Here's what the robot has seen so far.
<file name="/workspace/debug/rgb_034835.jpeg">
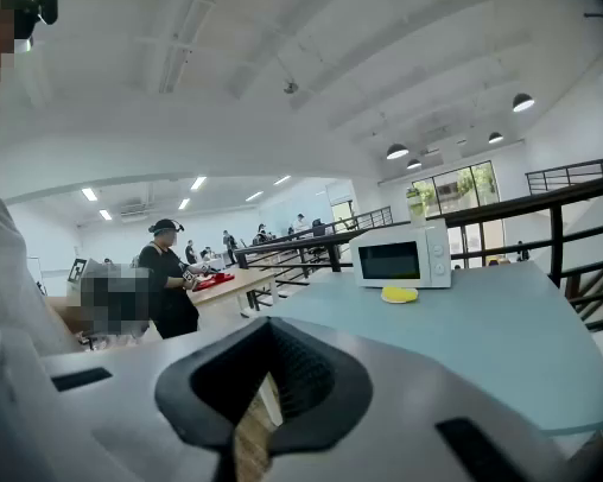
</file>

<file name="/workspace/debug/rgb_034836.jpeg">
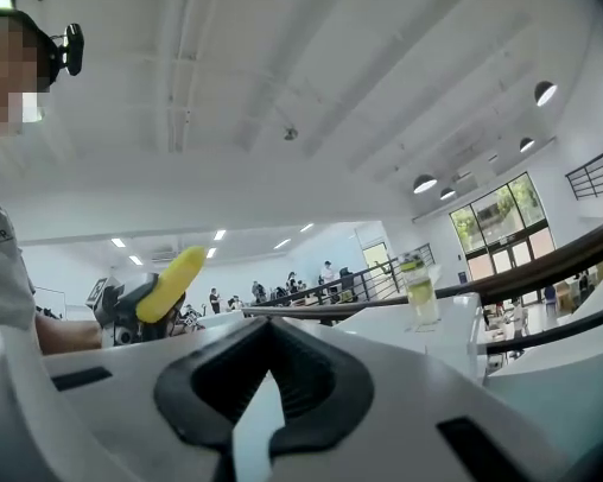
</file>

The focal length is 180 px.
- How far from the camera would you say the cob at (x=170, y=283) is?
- approx. 0.23 m
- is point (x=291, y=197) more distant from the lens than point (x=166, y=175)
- yes
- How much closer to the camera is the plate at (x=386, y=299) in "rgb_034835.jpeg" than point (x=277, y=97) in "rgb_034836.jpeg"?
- 1.28 m
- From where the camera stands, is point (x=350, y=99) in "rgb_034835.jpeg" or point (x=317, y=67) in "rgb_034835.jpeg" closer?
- point (x=317, y=67) in "rgb_034835.jpeg"
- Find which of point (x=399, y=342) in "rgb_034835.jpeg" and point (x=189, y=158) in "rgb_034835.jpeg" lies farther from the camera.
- point (x=189, y=158) in "rgb_034835.jpeg"
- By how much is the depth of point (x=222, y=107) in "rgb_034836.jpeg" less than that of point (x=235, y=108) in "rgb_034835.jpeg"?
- 0.44 m
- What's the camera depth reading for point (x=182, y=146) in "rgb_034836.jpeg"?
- approx. 2.06 m
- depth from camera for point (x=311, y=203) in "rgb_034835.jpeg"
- approx. 5.86 m
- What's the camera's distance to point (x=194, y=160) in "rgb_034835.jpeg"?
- approx. 1.96 m
